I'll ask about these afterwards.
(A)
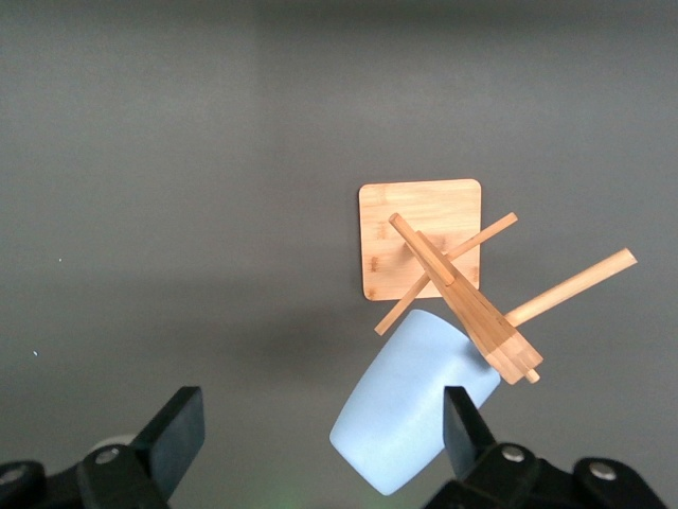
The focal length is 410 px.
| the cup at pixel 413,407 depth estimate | 25.3 centimeters. |
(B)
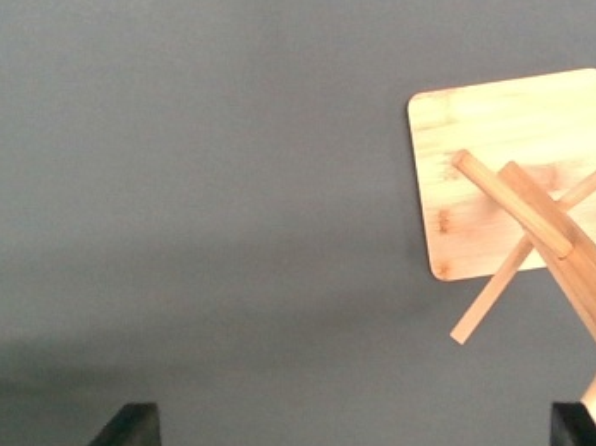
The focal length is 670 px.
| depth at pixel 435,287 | 57.3 centimeters. |
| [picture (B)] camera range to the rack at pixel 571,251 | 32.1 centimeters. |
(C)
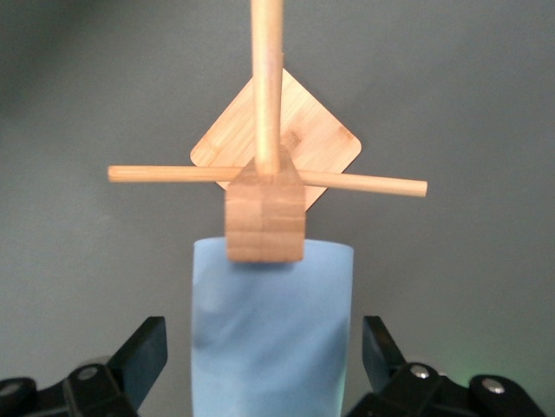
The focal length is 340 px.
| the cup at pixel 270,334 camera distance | 13.1 centimeters. |
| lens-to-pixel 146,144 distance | 43.6 centimeters. |
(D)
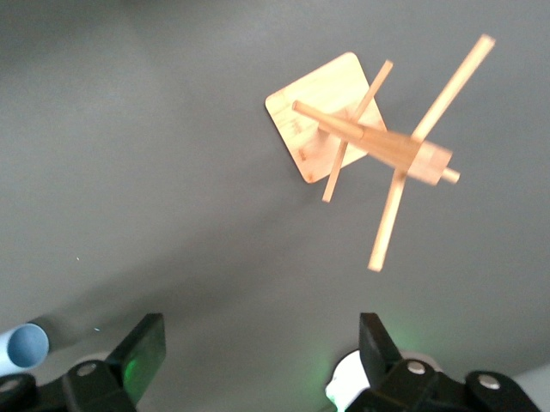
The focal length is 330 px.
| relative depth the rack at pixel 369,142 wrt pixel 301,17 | -19.0 centimeters. |
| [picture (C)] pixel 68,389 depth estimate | 9.8 centimeters. |
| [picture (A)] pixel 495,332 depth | 24.7 centimeters. |
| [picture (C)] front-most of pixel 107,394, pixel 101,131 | Pixel 107,394. |
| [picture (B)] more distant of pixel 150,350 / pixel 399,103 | Pixel 150,350. |
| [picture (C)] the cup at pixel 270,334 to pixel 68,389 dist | 6.8 centimeters. |
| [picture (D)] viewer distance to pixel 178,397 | 71.0 centimeters. |
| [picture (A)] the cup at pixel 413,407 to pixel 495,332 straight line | 6.8 centimeters. |
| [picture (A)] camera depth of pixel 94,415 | 62.6 centimeters. |
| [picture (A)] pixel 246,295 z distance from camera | 58.4 centimeters. |
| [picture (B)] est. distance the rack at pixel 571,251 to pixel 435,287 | 25.7 centimeters. |
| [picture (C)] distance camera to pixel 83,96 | 42.2 centimeters. |
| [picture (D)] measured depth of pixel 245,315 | 66.0 centimeters. |
